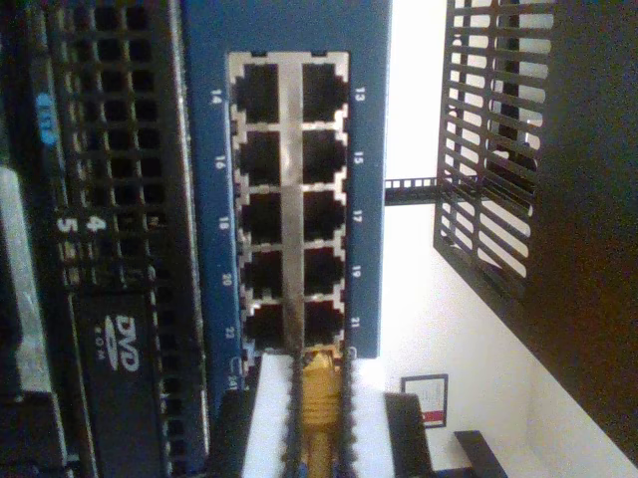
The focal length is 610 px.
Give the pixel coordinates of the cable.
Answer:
(319,408)

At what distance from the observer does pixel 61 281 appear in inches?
4.92

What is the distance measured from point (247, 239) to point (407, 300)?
2.693 meters

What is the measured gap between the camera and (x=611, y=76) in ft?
0.994

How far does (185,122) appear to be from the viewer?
0.123 metres

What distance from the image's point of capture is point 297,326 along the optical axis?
0.498ft

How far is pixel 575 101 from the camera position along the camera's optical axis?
33.5cm

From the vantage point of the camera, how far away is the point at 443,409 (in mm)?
3030

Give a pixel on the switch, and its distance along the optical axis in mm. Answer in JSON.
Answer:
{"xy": [284, 119], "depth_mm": 133}

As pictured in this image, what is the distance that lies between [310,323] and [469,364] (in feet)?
9.747

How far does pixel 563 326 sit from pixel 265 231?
269 mm

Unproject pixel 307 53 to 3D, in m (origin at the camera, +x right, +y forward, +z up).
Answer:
(-0.004, 0.130, 0.039)

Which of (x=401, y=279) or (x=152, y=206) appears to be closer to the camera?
(x=152, y=206)

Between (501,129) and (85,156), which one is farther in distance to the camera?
(501,129)

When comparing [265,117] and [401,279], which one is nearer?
[265,117]

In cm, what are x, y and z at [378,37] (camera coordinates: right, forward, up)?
(1.1, 13.1, 4.3)

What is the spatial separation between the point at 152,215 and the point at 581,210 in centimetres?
27.2

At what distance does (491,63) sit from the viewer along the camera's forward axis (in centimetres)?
43.8

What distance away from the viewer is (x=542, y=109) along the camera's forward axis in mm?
368
